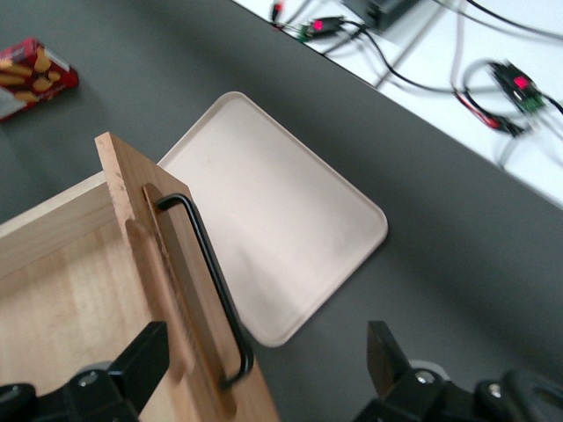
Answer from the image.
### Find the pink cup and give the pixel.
Not visible.

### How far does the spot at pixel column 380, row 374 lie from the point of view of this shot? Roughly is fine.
118 millimeters.

